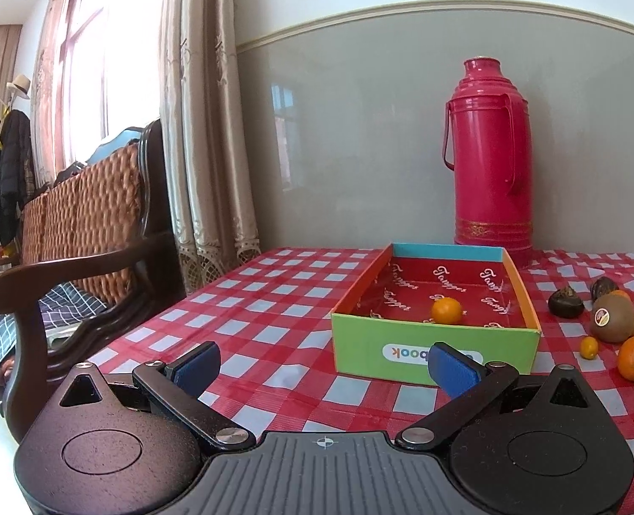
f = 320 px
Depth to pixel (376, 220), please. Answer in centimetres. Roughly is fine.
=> Around 67 cm
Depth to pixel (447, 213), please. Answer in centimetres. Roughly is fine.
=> Around 60 cm
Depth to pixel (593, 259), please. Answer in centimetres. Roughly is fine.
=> Around 43 cm
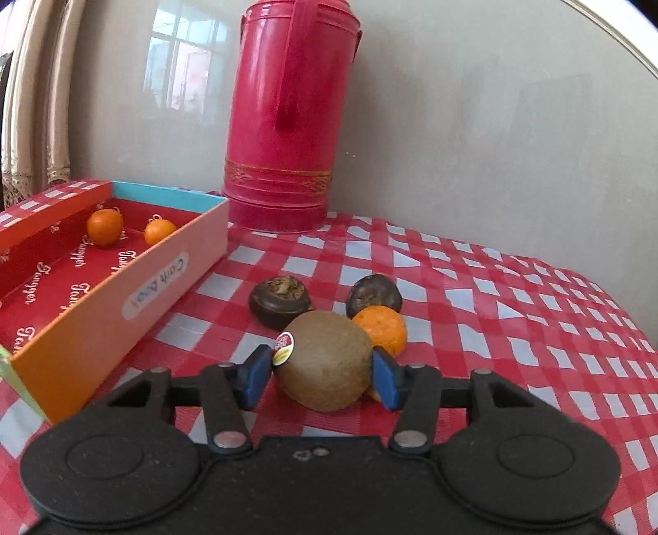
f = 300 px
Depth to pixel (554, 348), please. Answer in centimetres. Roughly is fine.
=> Around 23 cm
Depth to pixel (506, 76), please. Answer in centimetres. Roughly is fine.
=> Around 34 cm
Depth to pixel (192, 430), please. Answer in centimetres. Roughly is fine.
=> Around 13 cm
